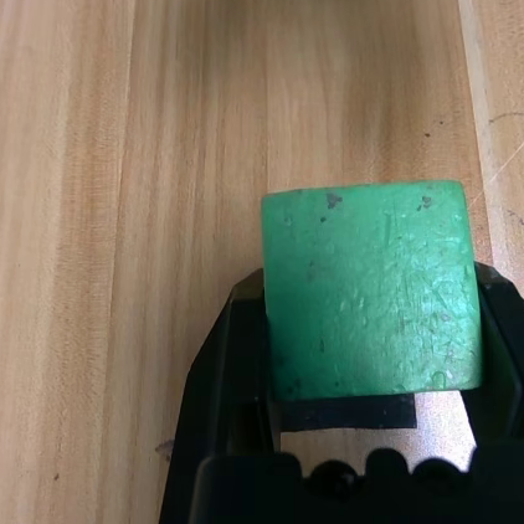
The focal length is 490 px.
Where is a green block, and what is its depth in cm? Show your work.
Position in the image: (373, 299)
Endpoints: (265, 297), (474, 283)
Span in pixels = √((474 - 265)² + (297 - 283)²) = 209 px
Actual span ≈ 4.3 cm
Depth = focal length × actual span / span in pixels = 490 × 4.3 / 209 = 10.1 cm
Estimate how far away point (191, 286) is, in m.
0.184
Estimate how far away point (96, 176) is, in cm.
19.6
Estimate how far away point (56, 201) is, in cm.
19.4
